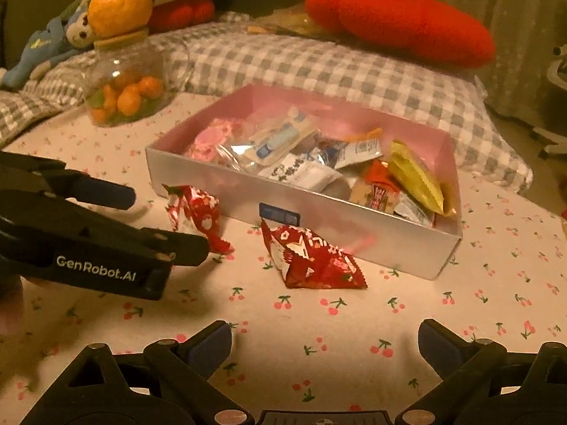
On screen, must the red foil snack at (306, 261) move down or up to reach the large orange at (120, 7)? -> Up.
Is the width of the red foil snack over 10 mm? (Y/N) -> Y.
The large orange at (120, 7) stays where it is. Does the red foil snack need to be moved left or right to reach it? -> Left.
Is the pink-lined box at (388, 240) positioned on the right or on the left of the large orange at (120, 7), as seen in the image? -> Right.
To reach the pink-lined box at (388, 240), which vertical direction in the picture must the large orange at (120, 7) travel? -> Down.
